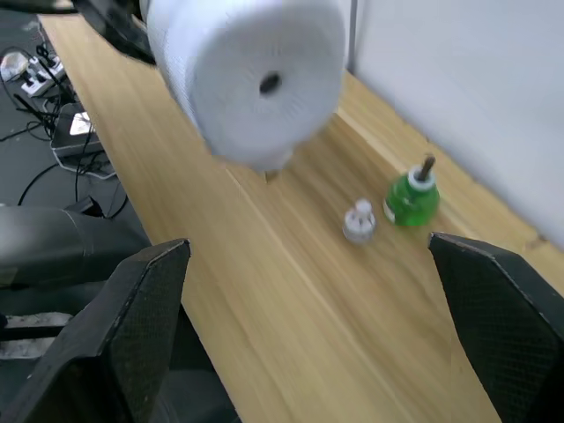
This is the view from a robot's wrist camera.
Please tell me the depth of the mosquito repellent heater at pixel (250, 76) as seen from the camera.
(a) 6.5 cm (b) 10.0 cm
Answer: (b)
Please tell me the depth of point (237, 270) as seen from the camera.
(a) 58.4 cm (b) 33.0 cm (c) 103.2 cm (d) 182.6 cm
Answer: (b)
Please tell me the depth of point (161, 370) as seen from the camera.
(a) 7.7 cm (b) 12.5 cm
Answer: (a)
Please tell me the depth of point (508, 322) as seen from the camera.
(a) 1.7 cm (b) 3.4 cm (c) 6.9 cm (d) 14.1 cm
Answer: (c)
Please tell me the depth of point (222, 375) as seen from the camera.
(a) 46.0 cm (b) 17.9 cm (c) 28.7 cm
Answer: (c)
